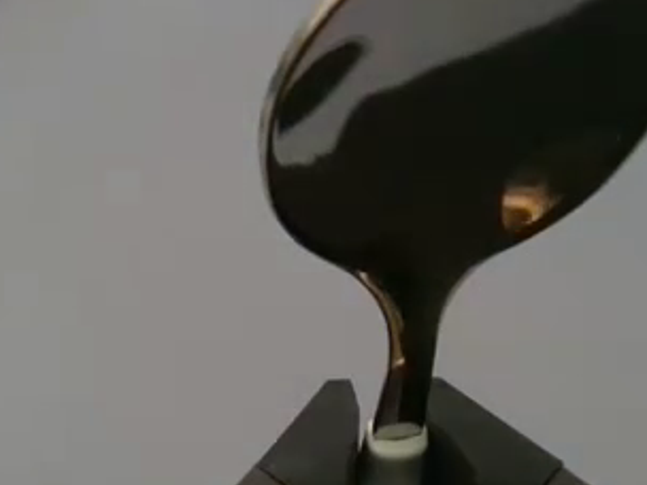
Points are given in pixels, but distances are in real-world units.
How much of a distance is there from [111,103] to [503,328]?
0.270 metres

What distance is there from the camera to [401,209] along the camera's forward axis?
7.8 cm

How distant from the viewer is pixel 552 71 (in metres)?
0.072

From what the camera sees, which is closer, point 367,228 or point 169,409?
point 367,228

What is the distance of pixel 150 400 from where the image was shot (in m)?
0.316

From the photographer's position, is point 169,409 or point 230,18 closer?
point 169,409

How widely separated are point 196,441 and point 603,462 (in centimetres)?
17.0

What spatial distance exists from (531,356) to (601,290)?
4.4 centimetres

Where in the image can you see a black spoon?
(399, 358)

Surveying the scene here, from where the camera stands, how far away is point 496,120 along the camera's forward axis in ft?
0.242

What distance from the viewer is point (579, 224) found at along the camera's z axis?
1.056 feet

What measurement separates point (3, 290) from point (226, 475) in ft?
0.548

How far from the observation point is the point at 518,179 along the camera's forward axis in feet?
0.254

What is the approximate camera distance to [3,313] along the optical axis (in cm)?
35.7

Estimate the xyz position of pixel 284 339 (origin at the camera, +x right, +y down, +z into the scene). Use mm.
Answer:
(-18, 45, 320)

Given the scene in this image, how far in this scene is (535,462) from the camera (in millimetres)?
75

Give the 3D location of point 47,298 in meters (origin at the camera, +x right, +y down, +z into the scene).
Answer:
(-0.144, 0.030, 0.357)
